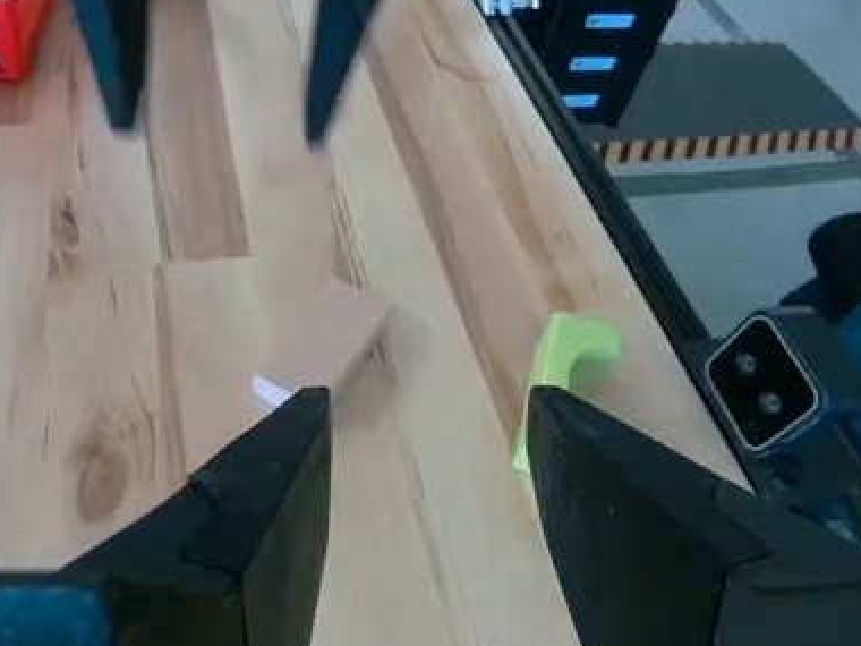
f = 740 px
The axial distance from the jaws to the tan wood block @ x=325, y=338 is 181 mm.
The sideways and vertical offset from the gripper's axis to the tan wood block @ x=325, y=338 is 30 mm to the left and 64 mm down.
